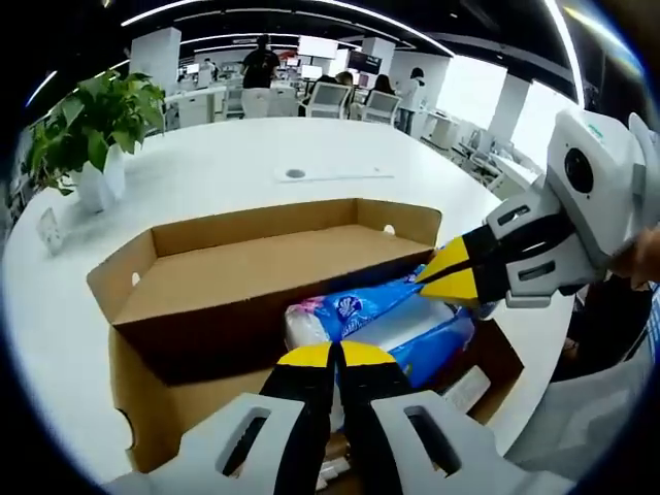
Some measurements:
I'm checking: pixel x=407, y=217 further than 20 inches from the camera? Answer: No.
At what distance from the camera does pixel x=303, y=131 appear, in inches? Just the number. Answer: 27.0
Could you figure out which of pixel x=206, y=219 and pixel x=442, y=130 is farther away? Answer: pixel x=442, y=130
Which of these is closer to the viewer: pixel x=430, y=85 or pixel x=295, y=193? Answer: pixel x=295, y=193
Give me the depth of pixel x=185, y=241. (Unit: inches) Just the number. Answer: 8.7
Estimate the real-world distance between pixel x=430, y=85 and pixel x=206, y=219. (Unit: inches) Just the number. Answer: 247.9
